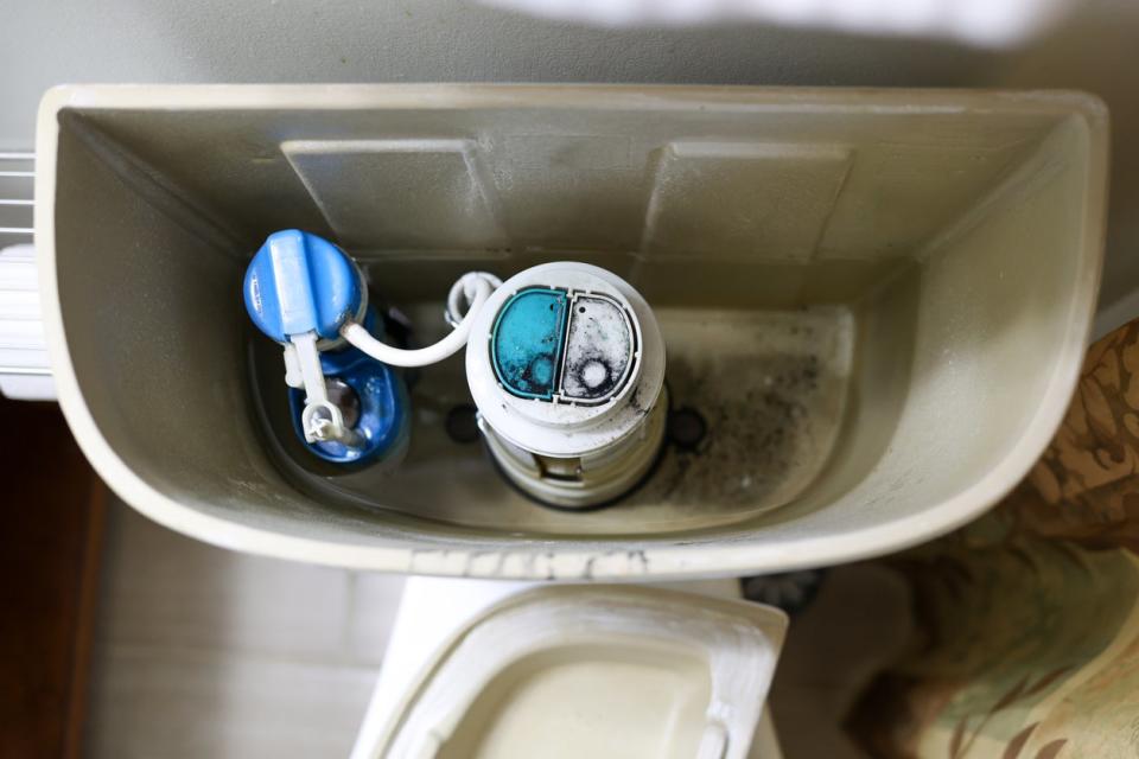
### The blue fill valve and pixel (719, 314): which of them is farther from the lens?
Of the blue fill valve and pixel (719, 314), the camera is farther from pixel (719, 314).

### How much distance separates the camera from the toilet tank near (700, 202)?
The image puts the toilet tank near (700, 202) at a depth of 413 millimeters.

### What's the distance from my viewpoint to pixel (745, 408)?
The image puts pixel (745, 408) at a depth of 515 millimeters.

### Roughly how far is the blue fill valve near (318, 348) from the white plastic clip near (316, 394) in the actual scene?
The segment joining the blue fill valve near (318, 348) and the white plastic clip near (316, 394) has a length of 19 millimeters.

